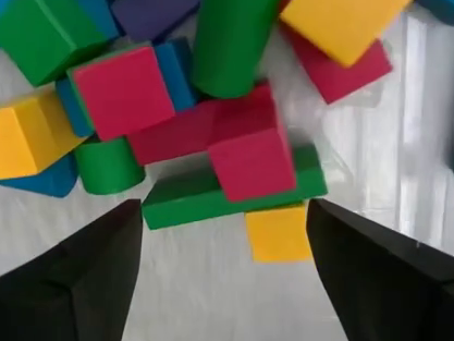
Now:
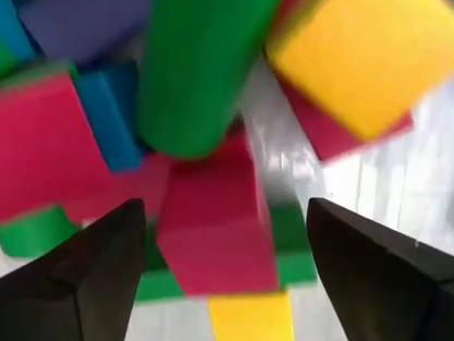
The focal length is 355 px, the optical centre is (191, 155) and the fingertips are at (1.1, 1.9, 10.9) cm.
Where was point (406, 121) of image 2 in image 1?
[383, 61]
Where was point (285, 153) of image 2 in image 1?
[301, 102]
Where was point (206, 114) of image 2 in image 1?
[240, 63]
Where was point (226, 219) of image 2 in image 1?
[256, 131]
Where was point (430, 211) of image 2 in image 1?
[421, 147]
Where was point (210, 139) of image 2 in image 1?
[243, 85]
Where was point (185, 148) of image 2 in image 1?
[226, 91]
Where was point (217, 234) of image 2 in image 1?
[250, 142]
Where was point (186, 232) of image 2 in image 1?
[229, 142]
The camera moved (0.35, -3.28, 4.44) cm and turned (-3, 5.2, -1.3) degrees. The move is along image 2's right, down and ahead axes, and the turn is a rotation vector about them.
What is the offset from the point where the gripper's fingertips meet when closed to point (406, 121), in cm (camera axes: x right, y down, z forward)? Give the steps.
Match in image 1: (383, 61)
Lens distortion: small
Corrected for the turn = (383, 61) rotated by (3, -5.2, 1.3) degrees = (348, 49)
Disparity in y = 49 - 121 = -72 px
Pixels from centre = 49 - 155 = -106 px
Depth = (focal length * move down - pixels from centre * move ahead) / disparity = (355 * (-3.28) - (-106) * 4.44) / (-72) = (-1164.4 - (-470.64)) / (-72) = -693.76 / (-72) = 9.6 cm
Right of the camera = (x - centre x) * depth / focal length = (406 - 191) * 9.6 / 355 = 5.8 cm
Down from the camera = (y - centre y) * depth / focal length = (121 - 155) * 9.6 / 355 = -0.9 cm
From the fingertips = (right, down, depth) - fingertips = (5.8, -0.9, 9.6) - (1.1, 1.9, 10.9) = (4.7, -2.8, -1.3) cm
Would the fingertips close on that exact spot? no
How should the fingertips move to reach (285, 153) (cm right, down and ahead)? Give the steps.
Match in image 1: (301, 102)
Lens distortion: small
Corrected for the turn = (301, 102) rotated by (3, -5.2, 1.3) degrees = (269, 86)
Disparity in y = 86 - 153 = -67 px
Pixels from centre = 86 - 155 = -69 px
Depth = (focal length * move down - pixels from centre * move ahead) / disparity = (355 * (-3.28) - (-69) * 4.44) / (-67) = (-1164.4 - (-306.36)) / (-67) = -858.04 / (-67) = 12.8 cm
Right of the camera = (x - centre x) * depth / focal length = (285 - 191) * 12.8 / 355 = 3.4 cm
Down from the camera = (y - centre y) * depth / focal length = (153 - 155) * 12.8 / 355 = -0.1 cm
From the fingertips = (right, down, depth) - fingertips = (3.4, -0.1, 12.8) - (1.1, 1.9, 10.9) = (2.3, -2.0, 1.9) cm
Would the fingertips close on that exact spot? no
